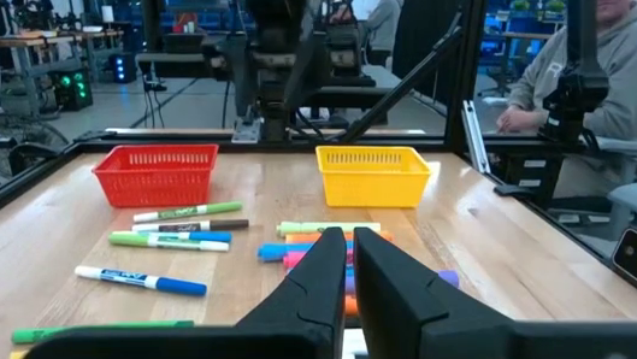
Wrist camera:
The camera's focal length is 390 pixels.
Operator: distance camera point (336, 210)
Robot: 53.1 centimeters
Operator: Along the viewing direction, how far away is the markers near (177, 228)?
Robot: 46.3 centimeters
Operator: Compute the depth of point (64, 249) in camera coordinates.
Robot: 41.6 centimeters
